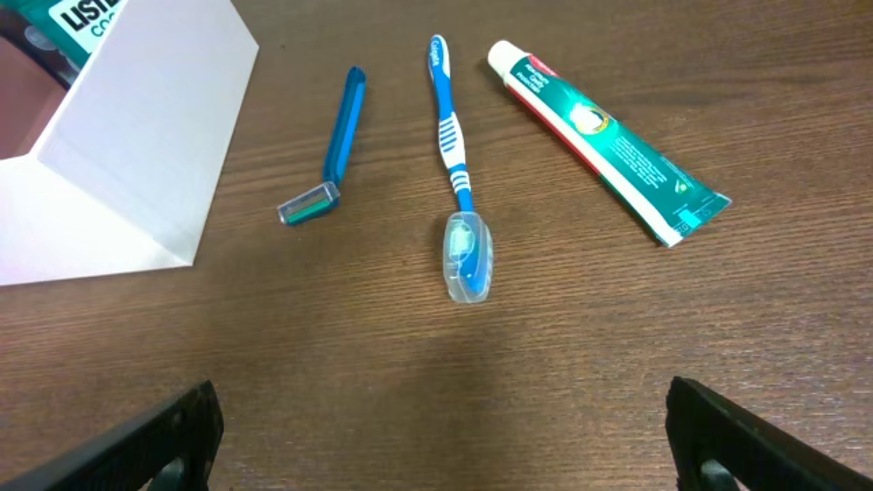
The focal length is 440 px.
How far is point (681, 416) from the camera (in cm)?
8.9
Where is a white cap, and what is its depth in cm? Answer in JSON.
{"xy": [505, 55], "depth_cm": 24.3}
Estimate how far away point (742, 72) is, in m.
0.231
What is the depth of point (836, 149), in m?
0.198
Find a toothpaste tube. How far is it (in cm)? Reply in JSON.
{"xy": [674, 203], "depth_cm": 19.1}
